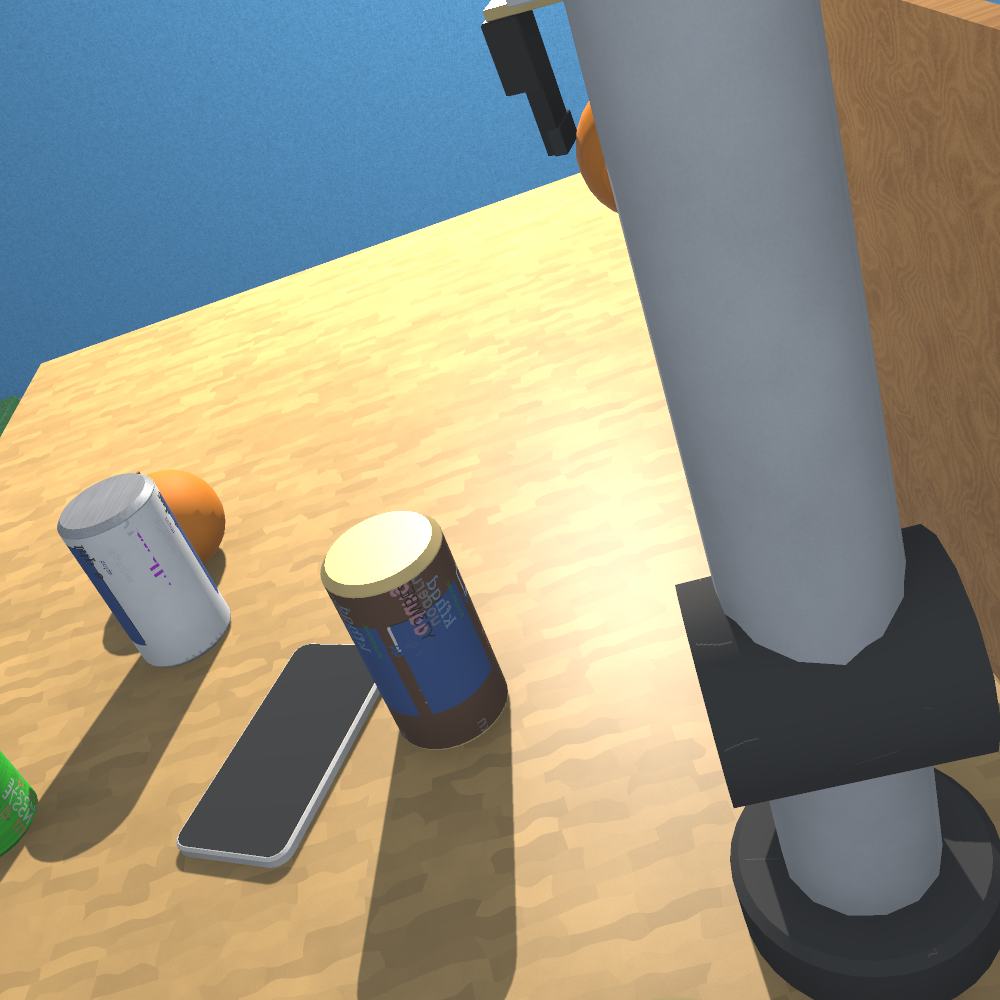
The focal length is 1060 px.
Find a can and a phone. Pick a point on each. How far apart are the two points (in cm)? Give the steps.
Can: pixel (145, 569), depth ≈ 67.2 cm
Phone: pixel (283, 760), depth ≈ 60.0 cm
Difference in the image plane ≈ 14.6 cm
Depth difference = 67.2 − 60.0 = 7.2 cm
Distance = √(difference in the image plane² + depth difference²) = √(14.6² + 7.2²) = 16.3 cm
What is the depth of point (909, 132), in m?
0.632
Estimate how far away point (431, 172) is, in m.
3.182
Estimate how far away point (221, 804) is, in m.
0.587
